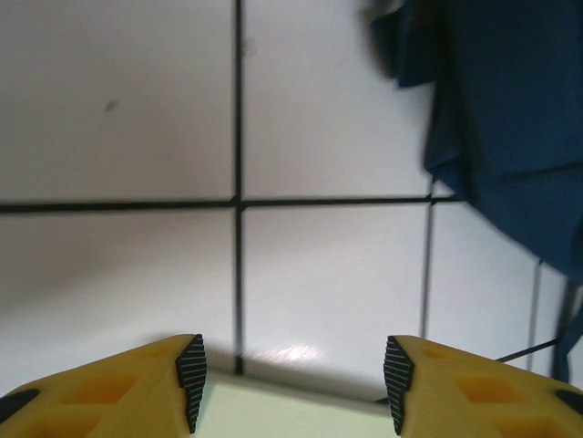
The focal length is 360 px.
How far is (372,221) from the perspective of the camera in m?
0.162

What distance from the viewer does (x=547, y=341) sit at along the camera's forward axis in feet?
0.786

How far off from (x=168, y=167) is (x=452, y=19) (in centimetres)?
11.2

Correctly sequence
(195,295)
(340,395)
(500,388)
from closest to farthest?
1. (500,388)
2. (195,295)
3. (340,395)

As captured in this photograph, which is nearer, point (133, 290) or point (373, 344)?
point (133, 290)

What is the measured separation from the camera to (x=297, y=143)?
0.141 m

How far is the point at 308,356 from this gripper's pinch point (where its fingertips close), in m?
0.064

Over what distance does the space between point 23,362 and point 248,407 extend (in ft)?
0.257

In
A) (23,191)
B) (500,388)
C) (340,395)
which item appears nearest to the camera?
(500,388)

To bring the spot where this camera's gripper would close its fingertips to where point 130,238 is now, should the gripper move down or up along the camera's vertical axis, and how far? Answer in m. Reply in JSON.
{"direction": "up", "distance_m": 0.028}

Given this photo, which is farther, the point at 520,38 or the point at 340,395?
the point at 340,395

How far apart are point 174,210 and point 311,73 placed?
0.075 meters

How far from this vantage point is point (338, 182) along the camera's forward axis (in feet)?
0.498

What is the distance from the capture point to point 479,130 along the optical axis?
139 millimetres

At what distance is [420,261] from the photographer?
17.8cm

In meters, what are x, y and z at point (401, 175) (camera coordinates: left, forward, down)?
(-0.052, 0.167, -0.021)

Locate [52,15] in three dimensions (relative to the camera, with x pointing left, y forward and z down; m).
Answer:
(0.068, 0.102, -0.059)

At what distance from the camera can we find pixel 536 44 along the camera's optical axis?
114 mm

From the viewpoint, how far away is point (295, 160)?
5.58 inches

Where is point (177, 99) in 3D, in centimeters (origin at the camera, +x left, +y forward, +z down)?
(3.8, 12.0, -4.1)

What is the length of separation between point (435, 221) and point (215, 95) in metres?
0.121

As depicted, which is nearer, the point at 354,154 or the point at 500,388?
the point at 500,388

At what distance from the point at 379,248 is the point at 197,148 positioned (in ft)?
0.301

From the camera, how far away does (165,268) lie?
4.87 inches

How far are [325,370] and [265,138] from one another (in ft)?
0.336

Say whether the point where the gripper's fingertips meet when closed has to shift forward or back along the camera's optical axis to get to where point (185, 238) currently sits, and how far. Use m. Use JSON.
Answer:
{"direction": "forward", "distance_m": 0.032}

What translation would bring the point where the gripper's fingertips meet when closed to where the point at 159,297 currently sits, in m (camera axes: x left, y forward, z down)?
(0.046, 0.030, -0.008)
